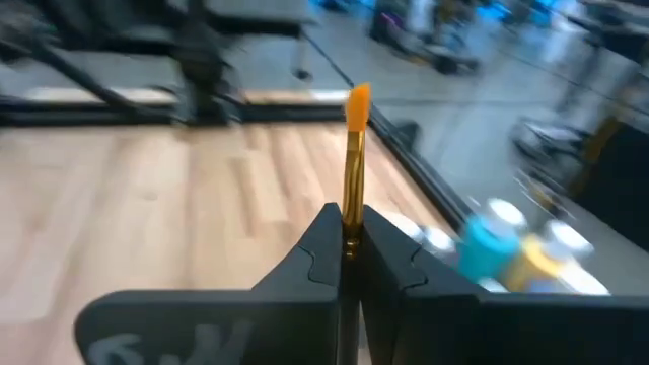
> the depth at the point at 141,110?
About 0.64 m.
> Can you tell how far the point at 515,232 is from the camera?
Looks like 0.30 m.
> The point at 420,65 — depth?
It's 4.23 m away.
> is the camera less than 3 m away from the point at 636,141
yes
